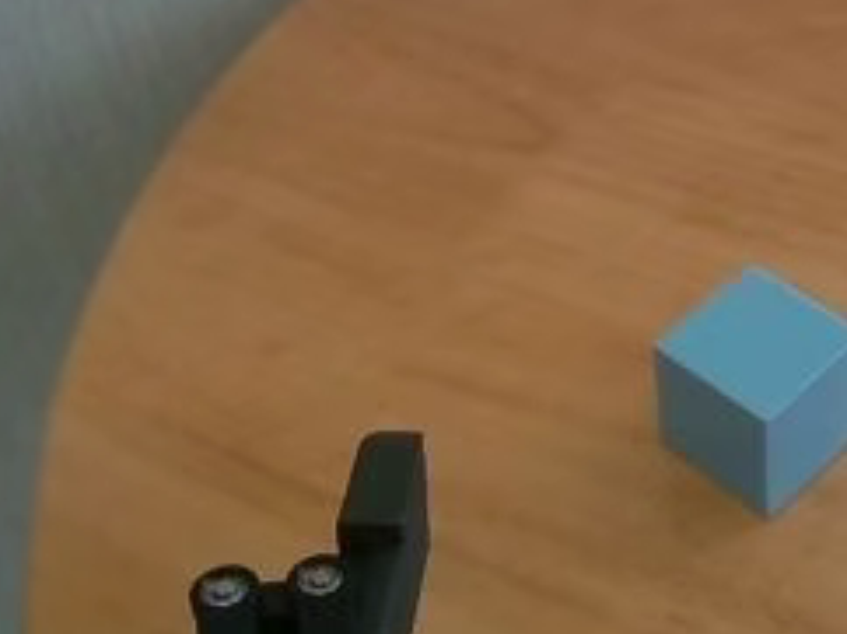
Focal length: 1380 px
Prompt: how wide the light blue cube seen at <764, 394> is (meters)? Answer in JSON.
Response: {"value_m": 0.041}

